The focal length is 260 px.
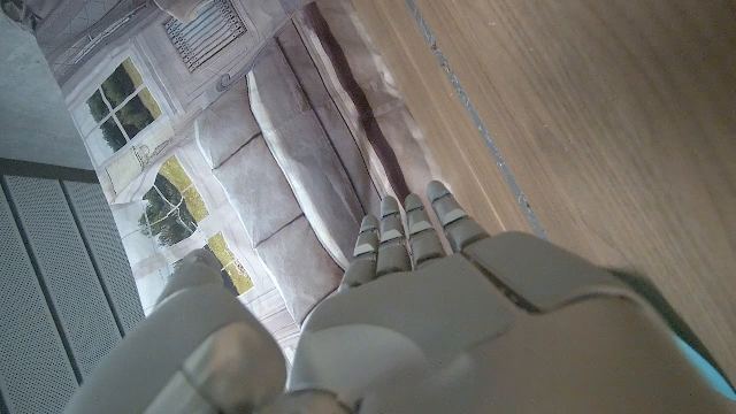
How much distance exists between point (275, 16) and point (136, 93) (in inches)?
16.79

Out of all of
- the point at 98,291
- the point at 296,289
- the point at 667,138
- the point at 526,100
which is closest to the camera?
the point at 667,138

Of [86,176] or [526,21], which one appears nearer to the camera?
[526,21]

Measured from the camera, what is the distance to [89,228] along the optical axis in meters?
1.285

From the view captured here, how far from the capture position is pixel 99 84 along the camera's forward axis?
0.715 meters

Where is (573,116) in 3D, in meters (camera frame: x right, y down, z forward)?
(0.135, -0.057, 0.165)

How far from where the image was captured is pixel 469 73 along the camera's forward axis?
25.8 centimetres

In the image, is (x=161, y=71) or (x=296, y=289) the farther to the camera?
(x=161, y=71)

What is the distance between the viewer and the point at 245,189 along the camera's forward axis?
1.918 ft

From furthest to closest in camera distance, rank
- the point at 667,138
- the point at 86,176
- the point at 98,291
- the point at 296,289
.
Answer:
the point at 86,176 > the point at 98,291 > the point at 296,289 > the point at 667,138

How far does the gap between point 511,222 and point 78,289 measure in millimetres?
1698

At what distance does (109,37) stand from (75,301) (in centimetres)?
106.0

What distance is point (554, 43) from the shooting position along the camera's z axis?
0.497ft

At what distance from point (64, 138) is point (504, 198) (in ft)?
5.994

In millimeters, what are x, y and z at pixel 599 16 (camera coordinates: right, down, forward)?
(112, -85, 122)

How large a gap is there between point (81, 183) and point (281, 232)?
1550mm

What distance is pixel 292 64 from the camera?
0.570m

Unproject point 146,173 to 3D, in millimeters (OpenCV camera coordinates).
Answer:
(-530, -90, 633)

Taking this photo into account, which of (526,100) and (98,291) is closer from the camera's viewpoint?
(526,100)

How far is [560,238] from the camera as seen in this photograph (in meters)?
0.250

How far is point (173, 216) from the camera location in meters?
0.686

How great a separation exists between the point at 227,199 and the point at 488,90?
1.840 ft

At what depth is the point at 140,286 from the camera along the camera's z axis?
671mm
